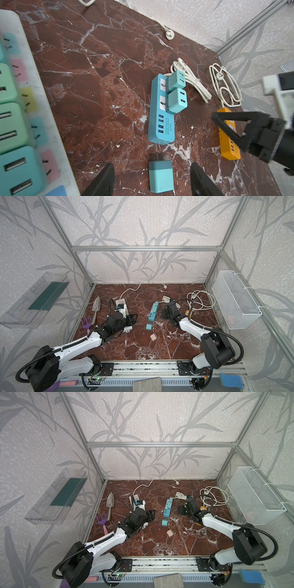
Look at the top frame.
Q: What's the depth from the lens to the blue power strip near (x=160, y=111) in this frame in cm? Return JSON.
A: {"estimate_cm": 27.8}
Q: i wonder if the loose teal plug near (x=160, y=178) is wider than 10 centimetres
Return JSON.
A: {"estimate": false}
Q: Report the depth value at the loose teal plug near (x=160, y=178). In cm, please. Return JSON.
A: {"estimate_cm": 22.2}
